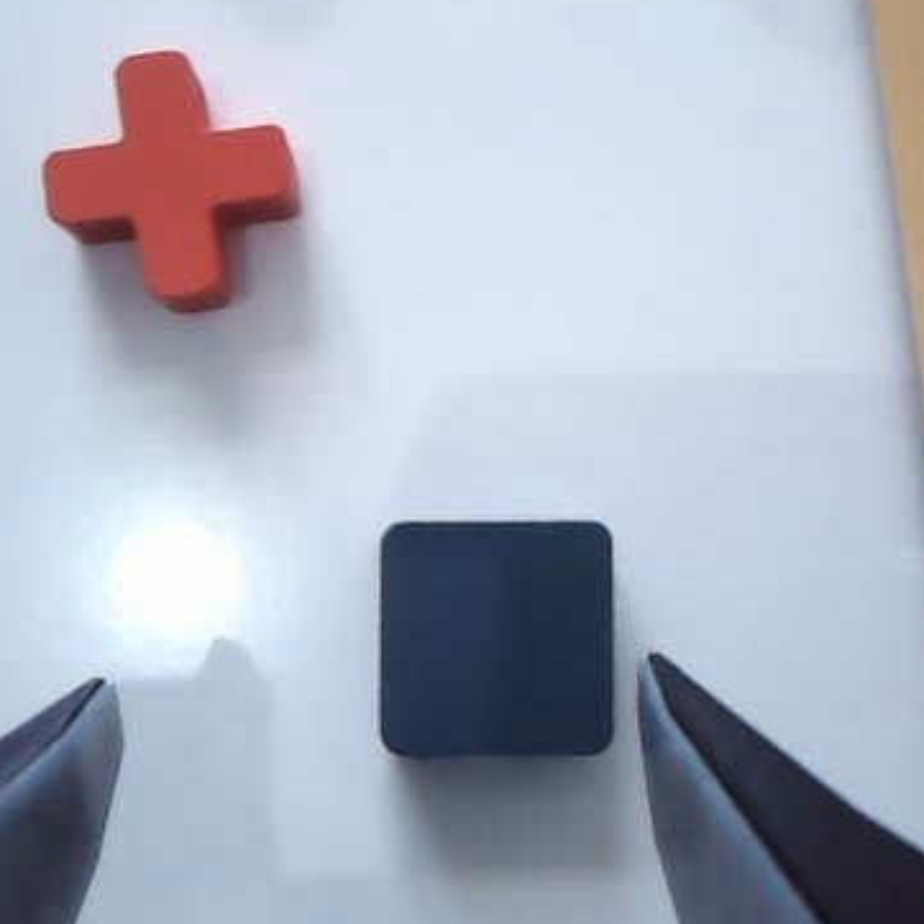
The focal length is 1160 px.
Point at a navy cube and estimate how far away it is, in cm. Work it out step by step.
Location: (495, 623)
Opposite edges: (496, 523), (496, 753)
Size in the image = 753 - 523 = 230 px
True size ≈ 3.4 cm
Depth = focal length × true size / size in the image = 1160 × 3.4 / 230 = 17.1 cm
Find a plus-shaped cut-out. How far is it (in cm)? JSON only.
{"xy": [165, 188], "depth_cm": 17.4}
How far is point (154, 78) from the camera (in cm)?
17.5
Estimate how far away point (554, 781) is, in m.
0.184
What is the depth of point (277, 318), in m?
0.187
